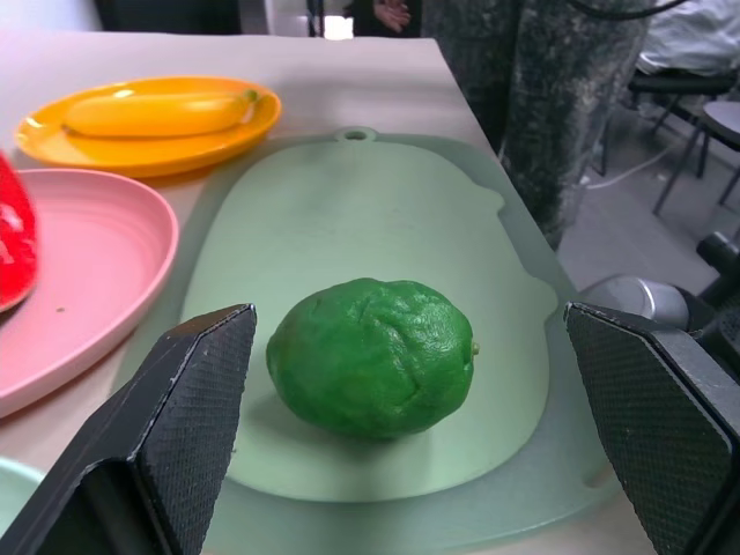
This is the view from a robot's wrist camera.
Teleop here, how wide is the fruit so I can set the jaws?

6.6 centimeters.

